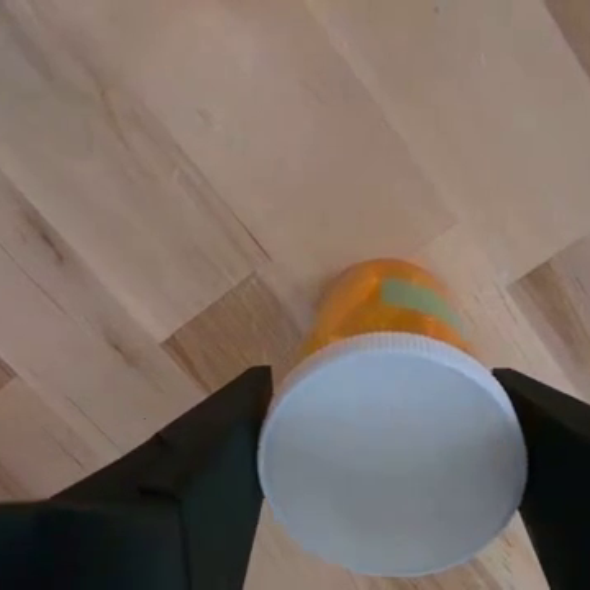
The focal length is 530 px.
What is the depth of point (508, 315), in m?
0.15
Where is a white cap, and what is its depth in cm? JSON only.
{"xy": [392, 451], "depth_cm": 8.6}
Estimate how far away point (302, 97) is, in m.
0.13
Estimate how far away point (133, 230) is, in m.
0.15
